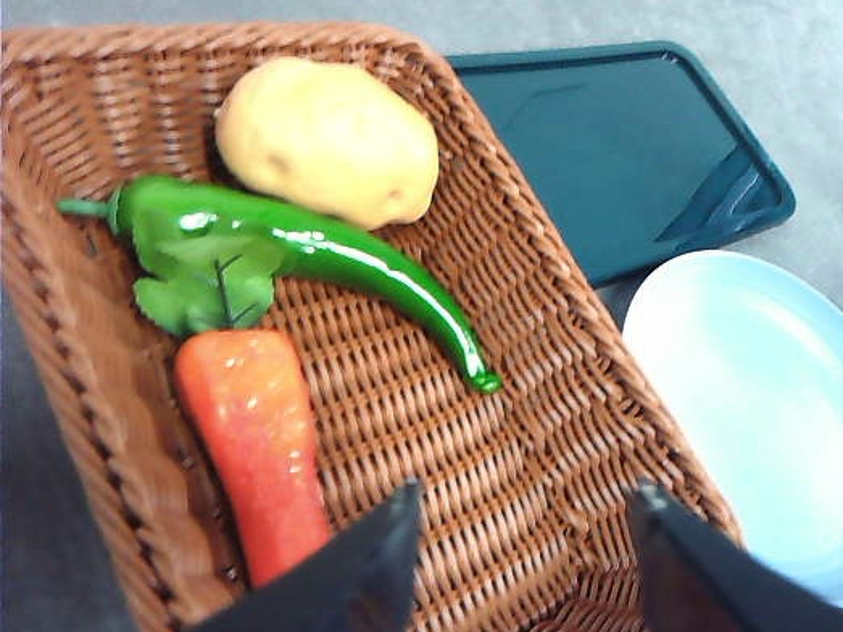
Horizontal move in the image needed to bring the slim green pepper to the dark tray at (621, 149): right.
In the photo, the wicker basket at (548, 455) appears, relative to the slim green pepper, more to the right.
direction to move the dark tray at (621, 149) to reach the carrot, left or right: left
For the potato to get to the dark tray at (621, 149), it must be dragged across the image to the right.
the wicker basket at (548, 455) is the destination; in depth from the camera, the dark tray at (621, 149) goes closer
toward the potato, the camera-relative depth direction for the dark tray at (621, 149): closer
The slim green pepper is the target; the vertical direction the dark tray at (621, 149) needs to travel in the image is down.
